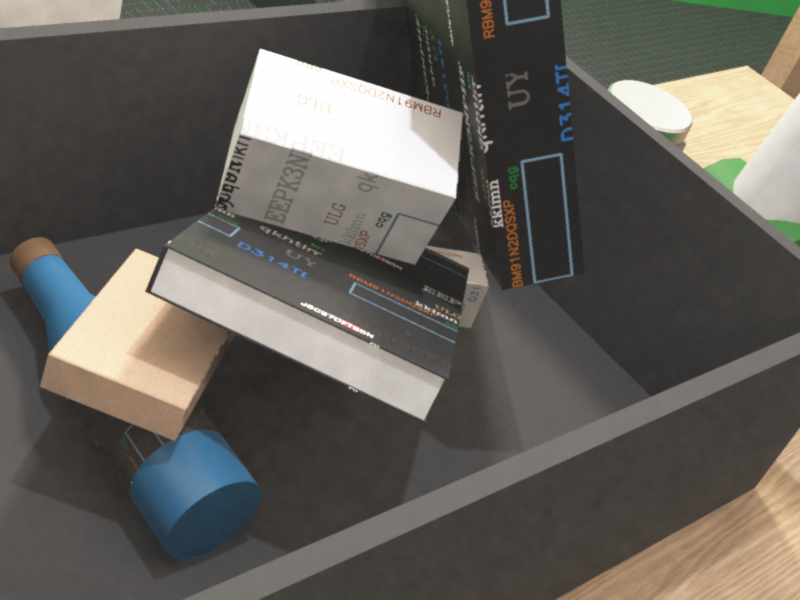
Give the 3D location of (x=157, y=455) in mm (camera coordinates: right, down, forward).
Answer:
(-130, 84, 623)

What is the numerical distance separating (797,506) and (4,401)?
1.790 feet

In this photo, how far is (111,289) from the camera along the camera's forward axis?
2.178 ft

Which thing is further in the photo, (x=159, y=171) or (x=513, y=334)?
(x=513, y=334)

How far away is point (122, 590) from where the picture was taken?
617mm

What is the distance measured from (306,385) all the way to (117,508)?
164 millimetres

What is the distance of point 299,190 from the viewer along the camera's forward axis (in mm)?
664

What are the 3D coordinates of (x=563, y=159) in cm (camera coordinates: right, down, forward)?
(9.3, -7.9, 65.7)

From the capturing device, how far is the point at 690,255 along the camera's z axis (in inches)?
32.09

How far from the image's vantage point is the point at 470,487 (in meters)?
0.514

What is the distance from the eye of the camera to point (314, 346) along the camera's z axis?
59.7 centimetres

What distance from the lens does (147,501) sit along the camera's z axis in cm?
62.1

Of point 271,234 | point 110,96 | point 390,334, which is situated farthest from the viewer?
point 110,96

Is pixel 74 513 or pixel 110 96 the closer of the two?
pixel 74 513

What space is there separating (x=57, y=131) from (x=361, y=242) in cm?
21.3

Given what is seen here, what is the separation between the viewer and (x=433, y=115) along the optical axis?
0.683m

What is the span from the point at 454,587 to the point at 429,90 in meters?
0.382
